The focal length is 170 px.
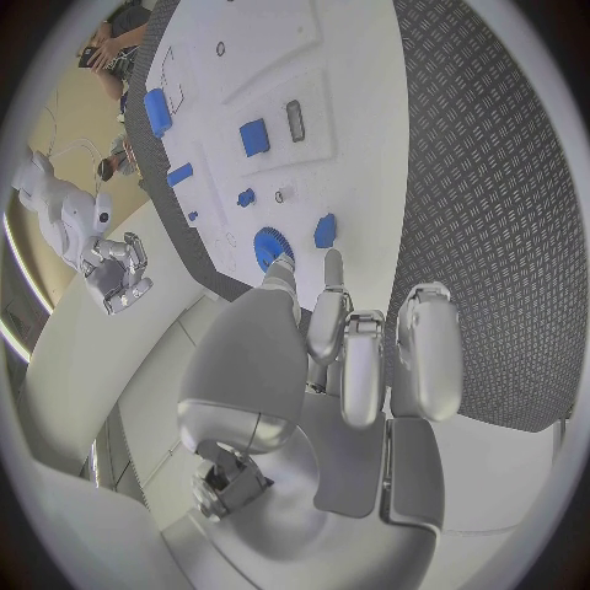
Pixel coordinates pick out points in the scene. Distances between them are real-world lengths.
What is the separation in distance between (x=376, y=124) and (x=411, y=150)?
0.087 feet

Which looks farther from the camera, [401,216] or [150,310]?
[150,310]

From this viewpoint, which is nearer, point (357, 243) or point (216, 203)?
point (357, 243)

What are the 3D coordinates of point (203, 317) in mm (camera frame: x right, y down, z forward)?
(-847, 150, 1343)

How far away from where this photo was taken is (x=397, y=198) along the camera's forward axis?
9.8 centimetres

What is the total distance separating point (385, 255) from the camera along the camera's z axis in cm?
12.8

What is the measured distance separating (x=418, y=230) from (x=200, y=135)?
0.835 feet

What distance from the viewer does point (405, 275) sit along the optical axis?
0.13m

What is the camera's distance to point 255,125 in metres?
0.10

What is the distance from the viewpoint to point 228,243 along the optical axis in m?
0.27

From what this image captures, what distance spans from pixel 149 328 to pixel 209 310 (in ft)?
1.83

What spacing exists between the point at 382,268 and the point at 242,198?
15.3cm

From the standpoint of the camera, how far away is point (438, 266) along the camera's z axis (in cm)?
10.7

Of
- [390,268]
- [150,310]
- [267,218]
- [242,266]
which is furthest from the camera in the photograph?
[150,310]

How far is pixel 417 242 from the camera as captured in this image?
0.11 metres

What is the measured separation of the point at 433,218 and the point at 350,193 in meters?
0.07

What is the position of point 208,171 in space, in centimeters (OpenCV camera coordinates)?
(-12.1, -13.6, 18.1)

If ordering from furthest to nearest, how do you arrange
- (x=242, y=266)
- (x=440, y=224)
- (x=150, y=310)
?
(x=150, y=310) > (x=242, y=266) > (x=440, y=224)

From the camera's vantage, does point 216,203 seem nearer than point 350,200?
No

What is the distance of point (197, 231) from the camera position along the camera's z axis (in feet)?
1.08

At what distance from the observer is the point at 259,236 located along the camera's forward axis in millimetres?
188

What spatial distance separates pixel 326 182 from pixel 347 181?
17 millimetres

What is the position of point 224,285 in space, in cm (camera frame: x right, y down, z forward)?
(-19.1, -2.3, 40.7)
